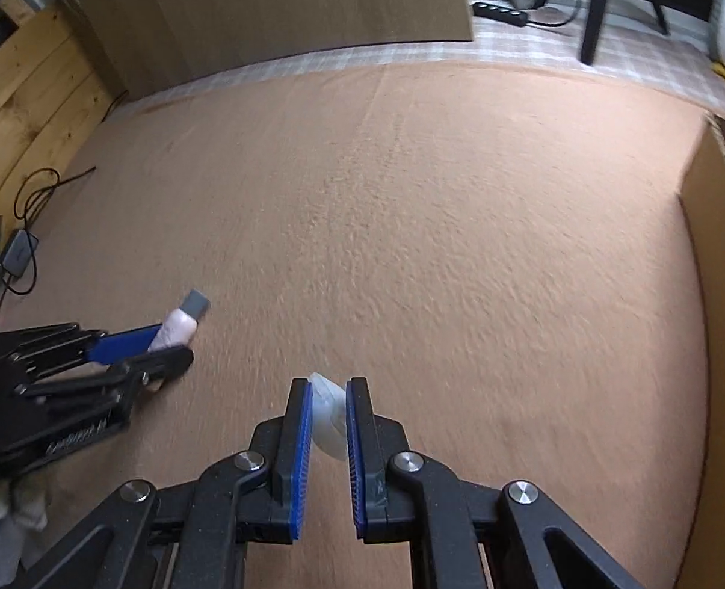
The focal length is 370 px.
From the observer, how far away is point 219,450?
0.594ft

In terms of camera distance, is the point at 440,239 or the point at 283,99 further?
the point at 283,99

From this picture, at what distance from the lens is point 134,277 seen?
0.867 ft

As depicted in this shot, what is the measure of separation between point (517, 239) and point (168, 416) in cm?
23.1

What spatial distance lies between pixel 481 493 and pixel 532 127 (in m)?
0.239

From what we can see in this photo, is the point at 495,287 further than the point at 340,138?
No

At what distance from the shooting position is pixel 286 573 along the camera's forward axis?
14.3 cm

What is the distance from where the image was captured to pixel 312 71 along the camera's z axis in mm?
329

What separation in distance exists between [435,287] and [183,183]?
9.76 inches

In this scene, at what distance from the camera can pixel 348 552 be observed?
0.143 metres

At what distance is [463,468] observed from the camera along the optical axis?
149 millimetres

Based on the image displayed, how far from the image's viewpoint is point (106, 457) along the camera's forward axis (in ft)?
0.641

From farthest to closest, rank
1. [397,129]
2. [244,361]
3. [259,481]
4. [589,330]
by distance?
[397,129] > [244,361] > [589,330] > [259,481]

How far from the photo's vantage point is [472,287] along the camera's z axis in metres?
0.186

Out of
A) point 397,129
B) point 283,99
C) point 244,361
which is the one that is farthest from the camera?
point 283,99

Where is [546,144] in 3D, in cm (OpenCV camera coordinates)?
(12.5, -9.9, 21.2)

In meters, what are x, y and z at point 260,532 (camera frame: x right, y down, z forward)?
(-0.019, 0.047, 0.060)

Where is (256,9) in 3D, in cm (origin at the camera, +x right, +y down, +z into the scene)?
(-11.2, -32.5, 31.6)

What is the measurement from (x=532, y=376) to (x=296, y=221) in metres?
0.170

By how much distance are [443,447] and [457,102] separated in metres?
0.236

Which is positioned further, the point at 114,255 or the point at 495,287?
the point at 114,255

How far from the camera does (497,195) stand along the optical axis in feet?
0.673
